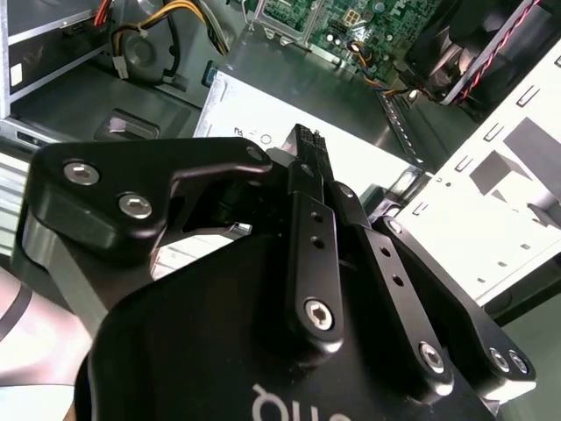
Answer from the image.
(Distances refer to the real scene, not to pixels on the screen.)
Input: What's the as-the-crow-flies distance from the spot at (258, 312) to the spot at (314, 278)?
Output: 1.4 cm
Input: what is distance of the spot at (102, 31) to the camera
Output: 29.3 cm
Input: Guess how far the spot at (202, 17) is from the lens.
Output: 28.2 cm
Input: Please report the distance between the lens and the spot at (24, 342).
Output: 38.3 cm
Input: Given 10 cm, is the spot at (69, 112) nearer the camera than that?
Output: no
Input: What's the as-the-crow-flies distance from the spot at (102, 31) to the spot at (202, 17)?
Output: 8.9 cm
